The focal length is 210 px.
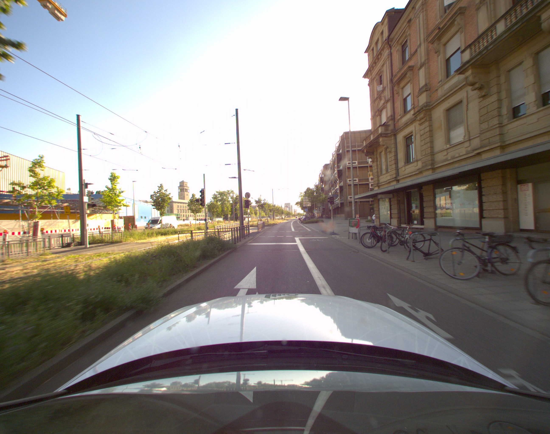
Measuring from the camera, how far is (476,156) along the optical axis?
35.9 feet

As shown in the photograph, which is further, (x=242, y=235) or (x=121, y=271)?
(x=242, y=235)

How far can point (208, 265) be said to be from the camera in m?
6.37

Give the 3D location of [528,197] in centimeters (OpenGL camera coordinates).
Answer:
(1093, 79, -900)

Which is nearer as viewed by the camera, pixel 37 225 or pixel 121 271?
pixel 121 271

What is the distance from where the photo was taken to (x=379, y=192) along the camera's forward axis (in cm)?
1834

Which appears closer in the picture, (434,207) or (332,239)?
(332,239)

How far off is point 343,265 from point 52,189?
92.2 ft

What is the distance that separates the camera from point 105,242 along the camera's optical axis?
1613 centimetres

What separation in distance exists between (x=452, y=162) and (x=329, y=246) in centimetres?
949

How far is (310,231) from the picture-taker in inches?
759

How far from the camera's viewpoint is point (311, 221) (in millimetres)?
43043

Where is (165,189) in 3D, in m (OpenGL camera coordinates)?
(-13.60, 3.15, -24.75)

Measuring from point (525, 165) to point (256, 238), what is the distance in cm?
1394

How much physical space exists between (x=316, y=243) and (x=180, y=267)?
23.5ft

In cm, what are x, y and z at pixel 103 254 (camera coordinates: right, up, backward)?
(-906, -196, -1064)

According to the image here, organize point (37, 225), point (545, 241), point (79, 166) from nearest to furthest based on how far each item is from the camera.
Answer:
1. point (545, 241)
2. point (79, 166)
3. point (37, 225)

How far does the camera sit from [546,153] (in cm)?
729

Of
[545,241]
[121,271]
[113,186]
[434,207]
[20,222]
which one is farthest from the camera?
[113,186]

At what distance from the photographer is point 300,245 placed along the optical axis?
10.5 m

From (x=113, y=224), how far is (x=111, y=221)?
19.9 inches

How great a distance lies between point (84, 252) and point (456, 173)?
20.5m

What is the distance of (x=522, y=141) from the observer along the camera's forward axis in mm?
8875
